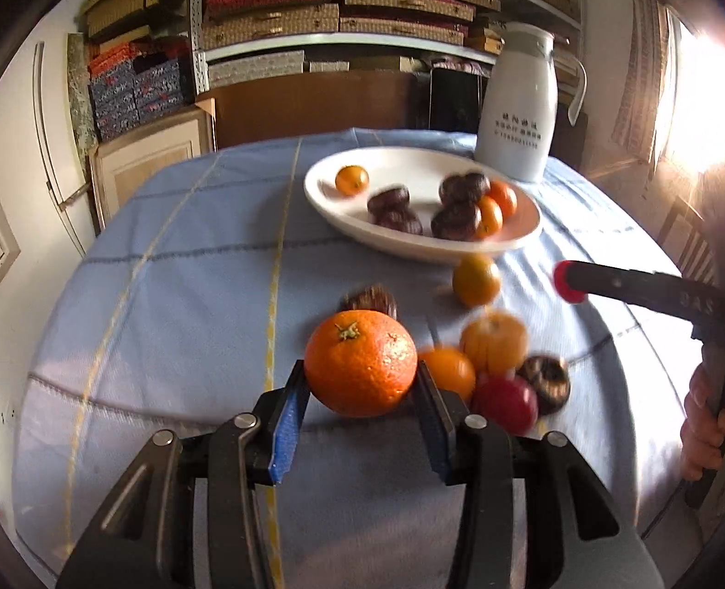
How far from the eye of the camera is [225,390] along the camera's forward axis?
15.0 cm

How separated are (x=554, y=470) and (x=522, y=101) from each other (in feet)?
1.628

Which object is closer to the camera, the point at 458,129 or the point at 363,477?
the point at 363,477

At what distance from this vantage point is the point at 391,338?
105 millimetres

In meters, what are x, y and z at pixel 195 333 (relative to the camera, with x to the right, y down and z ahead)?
(-0.120, 0.028, 0.177)

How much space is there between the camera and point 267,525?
0.319 feet

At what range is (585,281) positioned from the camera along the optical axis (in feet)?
0.437

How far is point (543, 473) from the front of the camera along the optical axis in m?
0.056

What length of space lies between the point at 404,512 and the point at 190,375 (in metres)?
0.151

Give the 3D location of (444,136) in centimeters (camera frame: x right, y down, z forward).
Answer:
(18.6, -35.9, 55.2)

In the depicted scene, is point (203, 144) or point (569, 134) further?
point (569, 134)

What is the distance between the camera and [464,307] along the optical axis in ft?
0.659

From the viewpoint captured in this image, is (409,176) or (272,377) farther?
(409,176)

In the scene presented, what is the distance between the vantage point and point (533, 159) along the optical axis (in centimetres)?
38.2

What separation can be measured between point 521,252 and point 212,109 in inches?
44.69

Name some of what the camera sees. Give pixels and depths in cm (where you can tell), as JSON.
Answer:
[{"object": "ribbed tangerine", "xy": [495, 340], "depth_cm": 14.5}, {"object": "white bowl", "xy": [327, 198]}, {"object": "red fruit", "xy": [504, 405], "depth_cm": 11.5}, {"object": "white jug", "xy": [518, 101], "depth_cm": 32.7}, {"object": "blue tablecloth", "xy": [180, 294], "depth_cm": 20.3}, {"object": "dark brown fruit", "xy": [548, 380], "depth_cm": 13.5}]

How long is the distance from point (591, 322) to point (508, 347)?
13.1 cm

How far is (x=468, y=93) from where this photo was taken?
89.8cm
